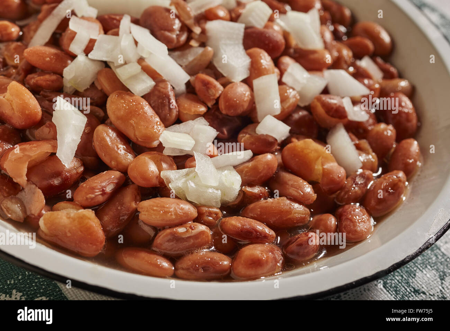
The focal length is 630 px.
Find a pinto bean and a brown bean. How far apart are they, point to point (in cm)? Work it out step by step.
Pinto bean: at (98, 188), depth: about 14.5 cm
Brown bean: at (277, 212), depth: about 15.3 cm
Difference across the image: about 4.2 cm
Depth difference = 15.3 - 14.5 = 0.8 cm
Straight-line distance = sqrt(difference across the image^2 + depth difference^2) = sqrt(4.2^2 + 0.8^2) = 4.3 cm
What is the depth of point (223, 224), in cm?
15.0
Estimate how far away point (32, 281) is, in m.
0.154
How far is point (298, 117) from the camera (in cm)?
17.4
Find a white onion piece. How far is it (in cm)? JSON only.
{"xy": [68, 130], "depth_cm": 15.1}
